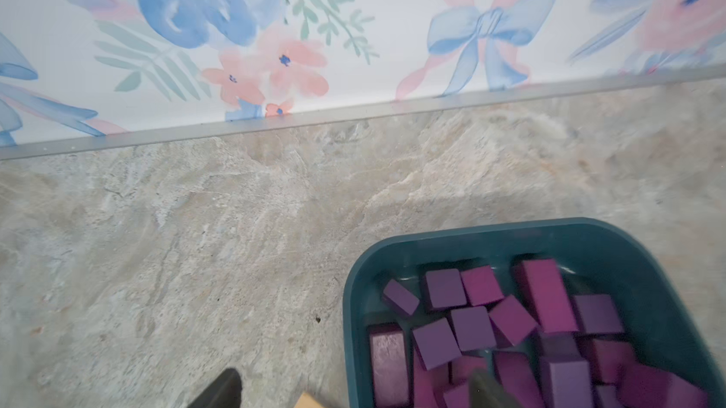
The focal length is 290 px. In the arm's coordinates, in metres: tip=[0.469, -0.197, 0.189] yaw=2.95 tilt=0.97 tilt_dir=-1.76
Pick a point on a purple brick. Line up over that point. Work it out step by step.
Purple brick: pixel (654, 392)
Spot straight below the gripper: (357, 380)
Gap right in the image ≈ 0.198 m
Gap up in the image ≈ -0.007 m
Image right, in the arm's axes = (cos(yaw), sin(yaw)) = (cos(2.95), sin(2.95)) = (-0.982, 0.190)
Image up, in the arm's axes = (-sin(yaw), cos(yaw)) = (-0.190, -0.982)
Move = gap right × image right + gap up × image up = 0.198 × (-0.982, 0.190) + (-0.007) × (-0.190, -0.982) = (-0.193, 0.044) m
Goal = tip + move = (0.469, -0.197) + (-0.193, 0.044) = (0.276, -0.153) m
Length of the move = √((-0.193)² + 0.044²) = 0.198 m
Lined up to begin with (within 0.02 m)? 0.198 ≥ 0.02, so no
